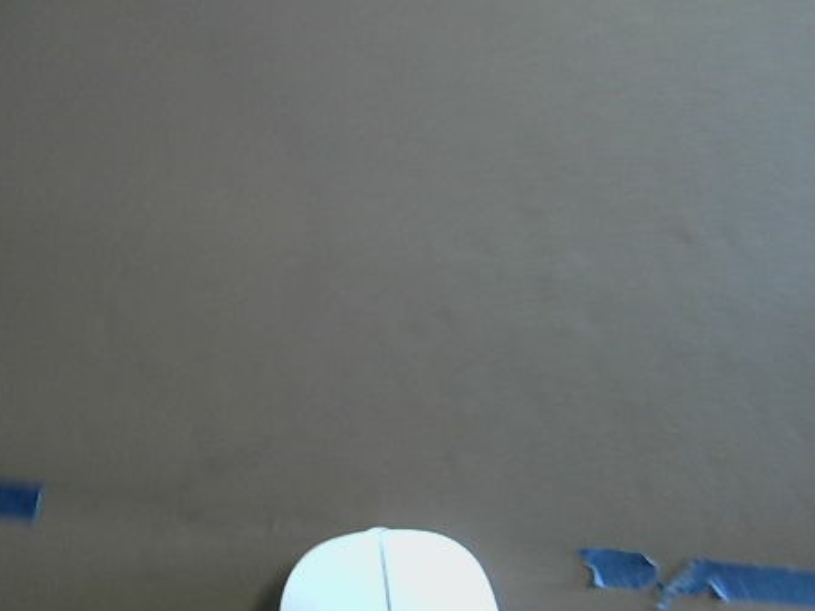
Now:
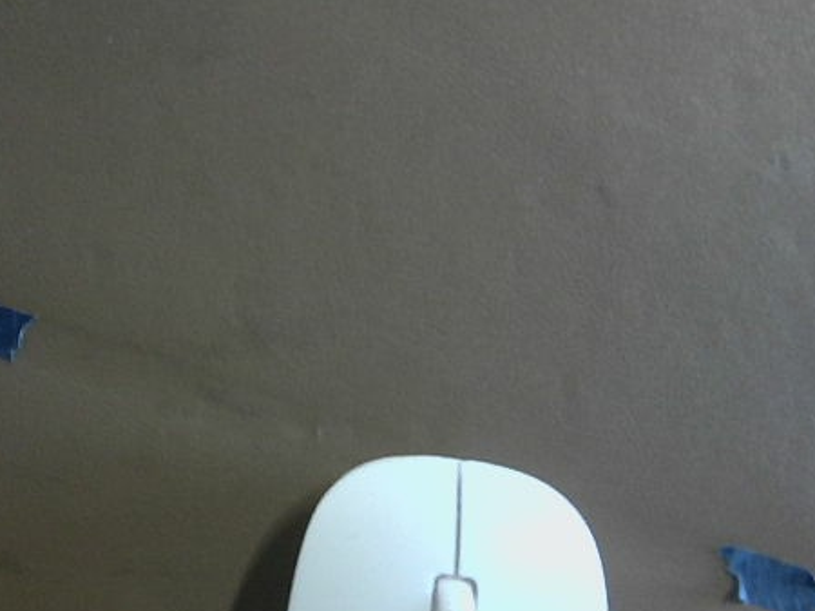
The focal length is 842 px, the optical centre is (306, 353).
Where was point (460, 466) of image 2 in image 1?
[381, 536]
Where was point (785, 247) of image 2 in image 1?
[582, 327]
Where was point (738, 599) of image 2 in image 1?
[595, 584]
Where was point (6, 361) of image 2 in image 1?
[30, 522]
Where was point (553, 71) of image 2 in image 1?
[394, 231]
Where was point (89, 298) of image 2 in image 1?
[84, 463]
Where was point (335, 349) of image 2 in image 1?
[275, 464]
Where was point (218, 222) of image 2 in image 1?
[170, 387]
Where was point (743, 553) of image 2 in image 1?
[594, 551]
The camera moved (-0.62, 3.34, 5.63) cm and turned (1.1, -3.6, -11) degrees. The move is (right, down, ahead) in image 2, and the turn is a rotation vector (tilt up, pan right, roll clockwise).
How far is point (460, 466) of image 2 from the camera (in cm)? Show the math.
In image 1: (381, 536)
Lens distortion: small
Without the rotation = (381, 536) rotated by (-1.1, 3.6, 11) degrees = (396, 570)
Disparity in y = 570 - 466 = 104 px
Pixels from centre = 570 - 353 = 217 px
Depth = (focal length · move down - pixels from centre · move ahead) / disparity = (842 · 3.34 - 217 · 5.63) / 104 = (2812.28 - 1221.71) / 104 = 1590.57 / 104 = 15.3 cm
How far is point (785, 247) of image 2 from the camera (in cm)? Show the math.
In image 1: (582, 327)
Lens distortion: small
Without the rotation = (582, 327) rotated by (-1.1, 3.6, 11) degrees = (640, 402)
Disparity in y = 402 - 247 = 155 px
Pixels from centre = 402 - 353 = 49 px
Depth = (focal length · move down - pixels from centre · move ahead) / disparity = (842 · 3.34 - 49 · 5.63) / 155 = (2812.28 - 275.87) / 155 = 2536.41 / 155 = 16.4 cm
